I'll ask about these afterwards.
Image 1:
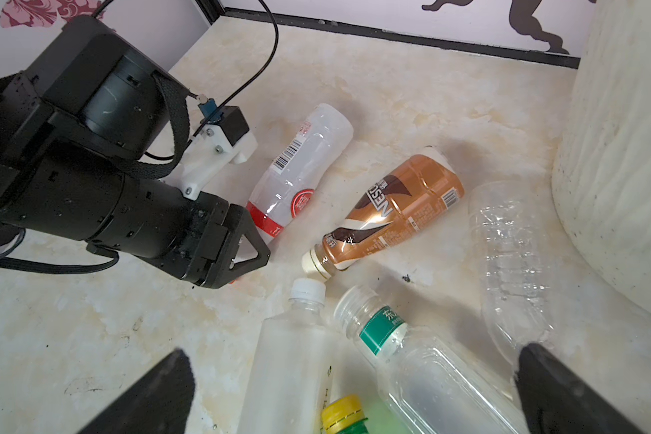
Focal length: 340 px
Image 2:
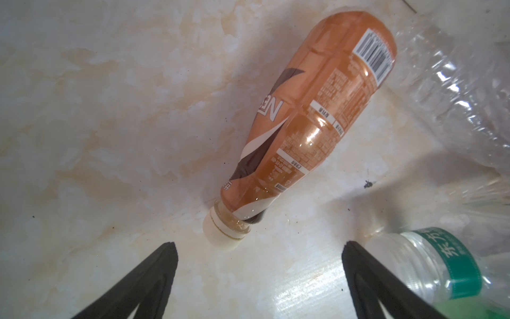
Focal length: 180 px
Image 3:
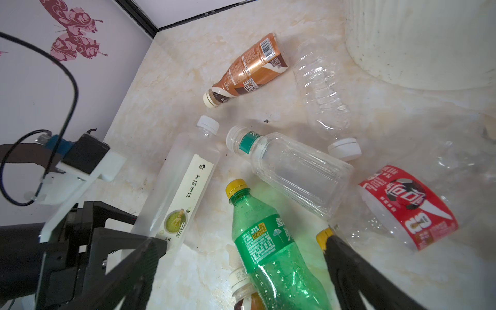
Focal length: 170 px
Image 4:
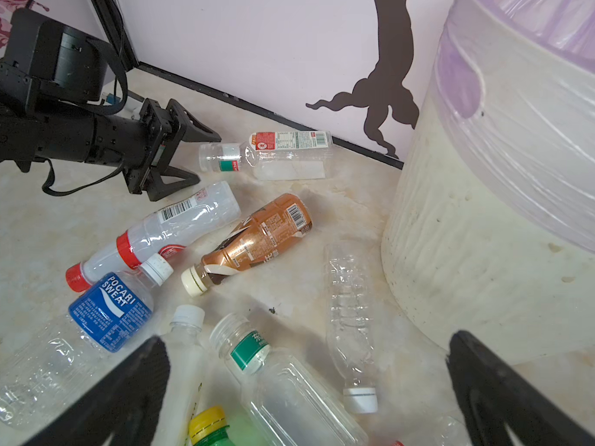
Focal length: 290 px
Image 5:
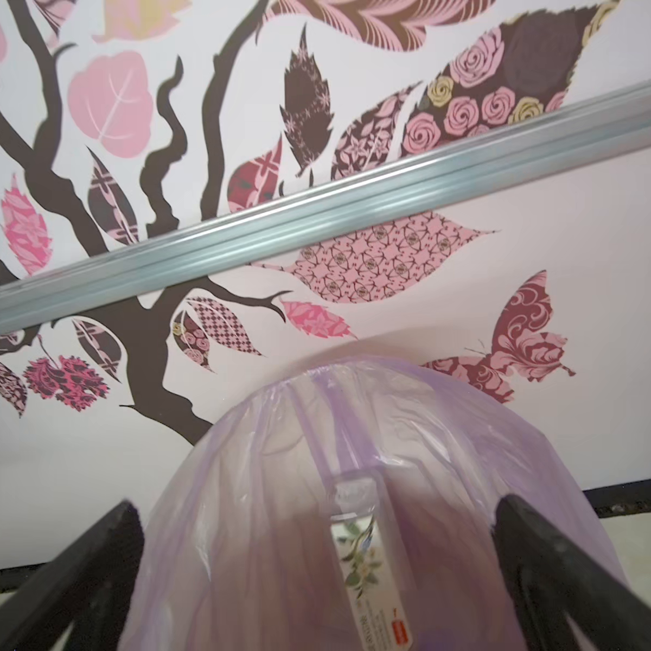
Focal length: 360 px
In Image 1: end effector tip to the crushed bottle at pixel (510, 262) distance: 25.0 centimeters.
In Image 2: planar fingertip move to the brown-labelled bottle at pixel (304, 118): Right: 2.7 centimeters; up: 5.8 centimeters.
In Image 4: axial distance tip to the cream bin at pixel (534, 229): 7.5 centimeters.
